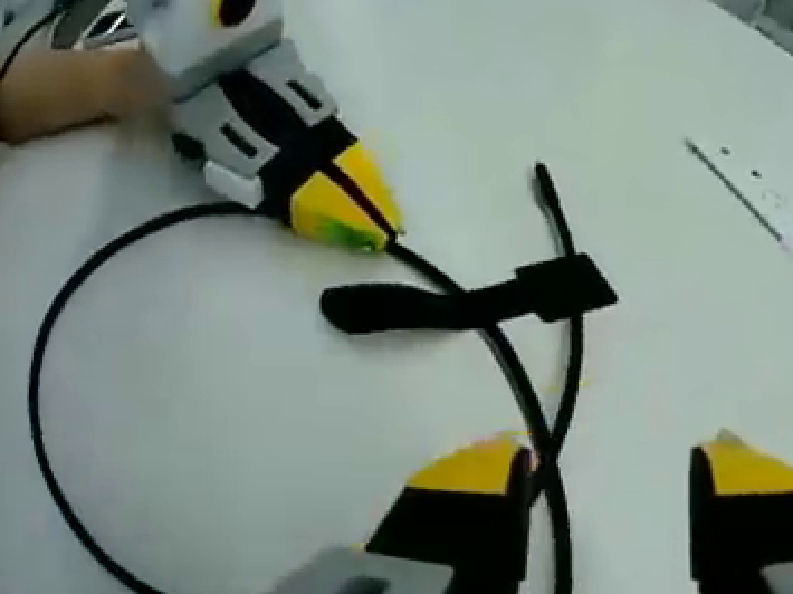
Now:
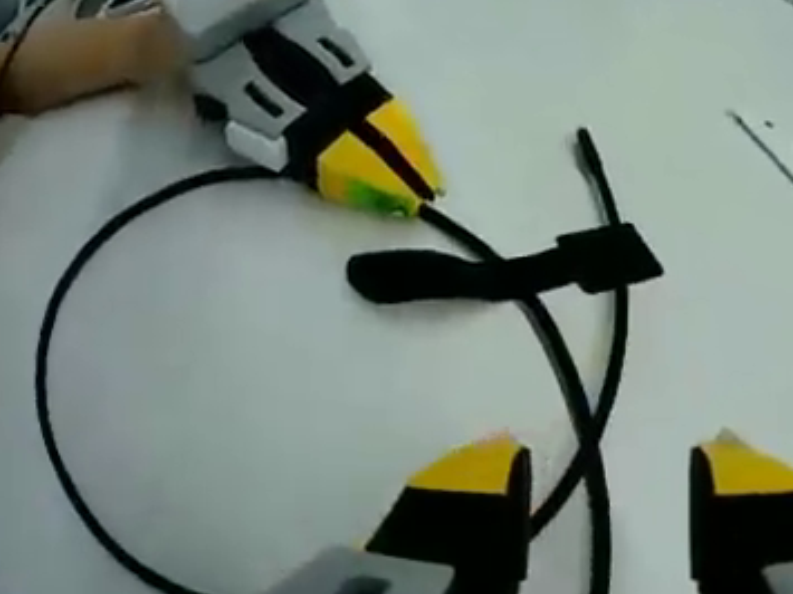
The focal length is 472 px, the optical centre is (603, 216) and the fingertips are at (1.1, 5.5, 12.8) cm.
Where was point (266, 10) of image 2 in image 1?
[239, 53]
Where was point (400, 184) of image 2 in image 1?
[368, 221]
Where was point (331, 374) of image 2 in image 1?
[307, 401]
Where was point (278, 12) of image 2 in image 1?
[250, 54]
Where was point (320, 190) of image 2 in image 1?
[293, 227]
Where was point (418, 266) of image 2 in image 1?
[386, 299]
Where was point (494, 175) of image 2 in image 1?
[459, 209]
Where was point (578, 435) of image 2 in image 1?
[539, 454]
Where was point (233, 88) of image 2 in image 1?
[210, 128]
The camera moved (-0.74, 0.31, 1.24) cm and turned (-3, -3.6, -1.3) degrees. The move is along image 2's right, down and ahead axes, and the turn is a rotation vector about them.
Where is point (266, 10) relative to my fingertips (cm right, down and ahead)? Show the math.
Match in image 1: (239, 53)
Lens distortion: too large to triangulate
Depth by eye ≈ 16.7 cm
Right of the camera ≈ -16.2 cm
Down from the camera ≈ -9.9 cm
From the fingertips = (right, down, depth) - fingertips = (-16.2, -9.9, 16.7) - (1.1, 5.5, 12.8) = (-17.3, -15.4, 3.9) cm
Would closing now pinch that exact spot? no
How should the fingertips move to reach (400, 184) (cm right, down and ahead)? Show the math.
Match in image 1: (368, 221)
Lens distortion: too large to triangulate
Depth by eye ≈ 18.8 cm
Right of the camera ≈ -8.7 cm
Down from the camera ≈ -1.4 cm
From the fingertips = (right, down, depth) - fingertips = (-8.7, -1.4, 18.8) - (1.1, 5.5, 12.8) = (-9.8, -6.9, 6.0) cm
Would closing now pinch that exact spot? no
